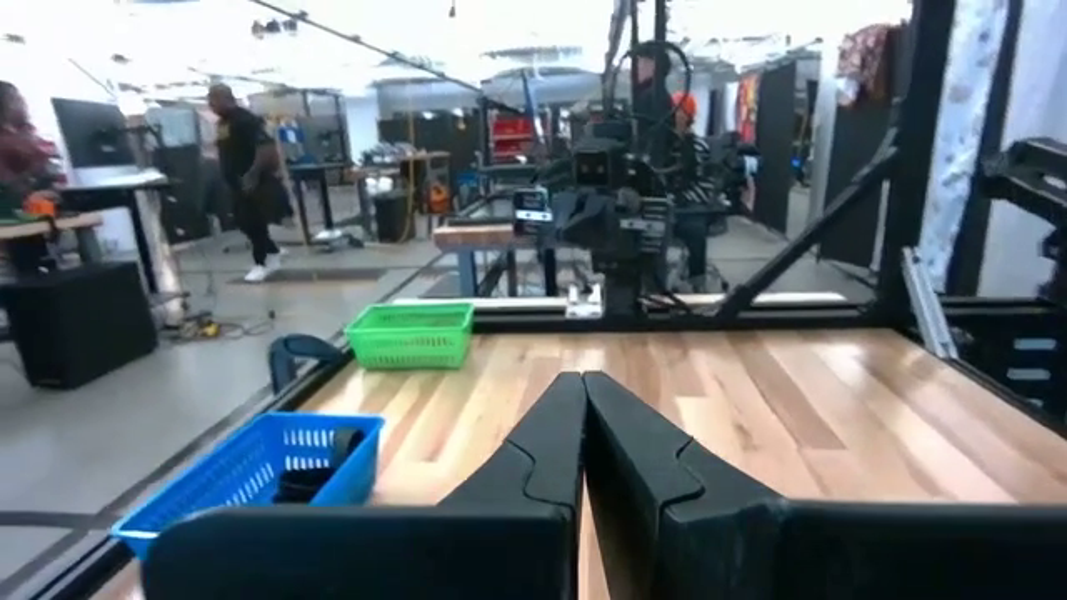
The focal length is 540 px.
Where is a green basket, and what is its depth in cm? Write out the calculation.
Position in the image: (405, 335)
Opposite edges: (347, 336), (469, 336)
Size in the image = 469 - 347 = 122 px
Real size: about 14.7 cm
Depth = focal length * real size / size in the image = 540 * 14.7 / 122 = 65.1 cm
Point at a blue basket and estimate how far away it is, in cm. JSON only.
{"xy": [284, 442], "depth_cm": 44.8}
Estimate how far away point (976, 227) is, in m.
2.636
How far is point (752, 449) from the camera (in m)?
0.471
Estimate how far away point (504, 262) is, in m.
2.823
